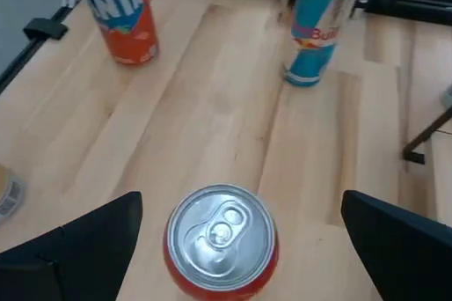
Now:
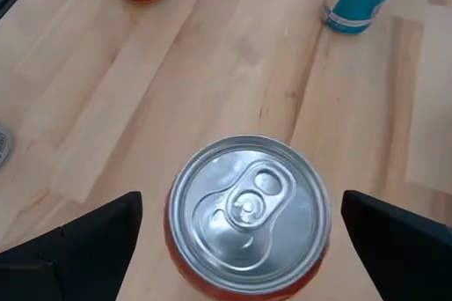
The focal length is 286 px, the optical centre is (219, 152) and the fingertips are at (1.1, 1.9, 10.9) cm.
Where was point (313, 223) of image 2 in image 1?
[265, 242]
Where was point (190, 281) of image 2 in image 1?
[183, 289]
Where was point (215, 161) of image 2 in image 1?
[198, 202]
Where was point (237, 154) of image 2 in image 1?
[213, 197]
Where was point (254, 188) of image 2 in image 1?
[224, 220]
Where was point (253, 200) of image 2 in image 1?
[224, 228]
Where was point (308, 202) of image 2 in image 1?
[261, 228]
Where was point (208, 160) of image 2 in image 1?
[193, 202]
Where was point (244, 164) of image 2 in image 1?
[217, 204]
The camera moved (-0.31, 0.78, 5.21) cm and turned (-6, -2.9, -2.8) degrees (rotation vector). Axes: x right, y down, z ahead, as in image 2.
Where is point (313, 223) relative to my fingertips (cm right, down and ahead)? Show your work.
Match in image 1: (265, 242)
Lens distortion: small
With the camera's turn undone = (265, 242) rotated by (6, 2.9, 2.8) degrees = (275, 213)
Parallax in x = 275 − 313 = -38 px
Pixels from centre = 275 − 219 = 56 px
Depth = (focal length × move right − pixels from centre × move ahead) ÷ parallax = (286 × (-0.31) − 56 × 5.21) ÷ (-38) = (-88.66 − 291.76) ÷ (-38) = -380.42 ÷ (-38) = 10.0 cm
Right of the camera = (x − centre x) × depth ÷ focal length = (313 − 219) × 10.0 ÷ 286 = 3.3 cm
Down from the camera = (y − centre y) × depth ÷ focal length = (223 − 152) × 10.0 ÷ 286 = 2.5 cm
Offset = (right, down, depth) − fingertips = (3.3, 2.5, 10.0) − (1.1, 1.9, 10.9) = (2.2, 0.6, -0.9) cm
Between the fingers? maybe
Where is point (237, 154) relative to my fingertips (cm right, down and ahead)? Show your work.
Match in image 1: (213, 197)
Lens distortion: small
With the camera's turn undone = (213, 197) rotated by (6, 2.9, 2.8) degrees = (226, 167)
Parallax in y = 167 − 154 = 13 px
Pixels from centre = 167 − 152 = 15 px
Depth = (focal length × move down − pixels from centre × move ahead) ÷ parallax = (286 × 0.78 − 15 × 5.21) ÷ 13 = (223.08 − 78.15) ÷ 13 = 144.93 ÷ 13 = 11.1 cm
Right of the camera = (x − centre x) × depth ÷ focal length = (237 − 219) × 11.1 ÷ 286 = 0.7 cm
Down from the camera = (y − centre y) × depth ÷ focal length = (154 − 152) × 11.1 ÷ 286 = 0.1 cm
Offset = (right, down, depth) − fingertips = (0.7, 0.1, 11.1) − (1.1, 1.9, 10.9) = (-0.4, -1.8, 0.2) cm
Between the fingers? maybe
